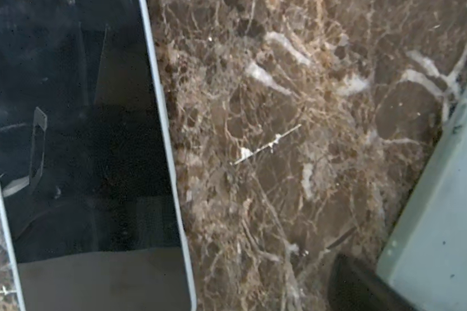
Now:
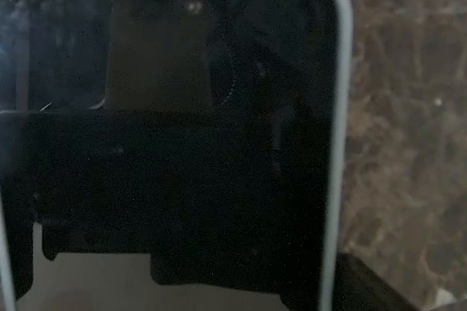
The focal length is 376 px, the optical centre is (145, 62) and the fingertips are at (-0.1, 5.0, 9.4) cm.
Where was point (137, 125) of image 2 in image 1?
[52, 64]
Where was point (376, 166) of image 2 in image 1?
[186, 78]
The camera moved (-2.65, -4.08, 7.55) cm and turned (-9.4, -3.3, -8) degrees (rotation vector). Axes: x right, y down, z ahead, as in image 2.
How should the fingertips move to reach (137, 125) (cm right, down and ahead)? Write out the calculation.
Match in image 1: (52, 64)
Lens distortion: small
Without the rotation = (52, 64) rotated by (9.4, 3.3, 8) degrees = (78, -9)
Parallax in y = -9 − 125 = -134 px
Pixels from centre = -9 − 62 = -71 px
Depth = (focal length × move down − pixels from centre × move ahead) / parallax = (376 × (-4.08) − (-71) × 7.55) / (-134) = (-1534.08 − (-536.05)) / (-134) = -998.03 / (-134) = 7.4 cm
Right of the camera = (x − centre x) × depth / focal length = (137 − 145) × 7.4 / 376 = -0.2 cm
Down from the camera = (y − centre y) × depth / focal length = (125 − 62) × 7.4 / 376 = 1.2 cm
From the fingertips = (right, down, depth) − fingertips = (-0.2, 1.2, 7.4) − (-0.1, 5.0, 9.4) = (-0.1, -3.8, -2.0) cm
Would the fingertips close on that exact spot? no
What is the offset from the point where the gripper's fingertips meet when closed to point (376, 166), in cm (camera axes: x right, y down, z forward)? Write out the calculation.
Match in image 1: (186, 78)
Lens distortion: small
Without the rotation = (186, 78) rotated by (9.4, 3.3, 8) degrees = (210, 23)
Parallax in x = 210 − 376 = -166 px
Pixels from centre = 210 − 145 = 65 px
Depth = (focal length × move right − pixels from centre × move ahead) / parallax = (376 × (-2.65) − 65 × 7.55) / (-166) = (-996.4 − 490.75) / (-166) = -1487.15 / (-166) = 9.0 cm
Right of the camera ≈ 5.5 cm
Down from the camera ≈ 2.3 cm
From the fingertips = (right, down, depth) − fingertips = (5.5, 2.3, 9.0) − (-0.1, 5.0, 9.4) = (5.6, -2.7, -0.4) cm
Would the fingertips close on that exact spot? no
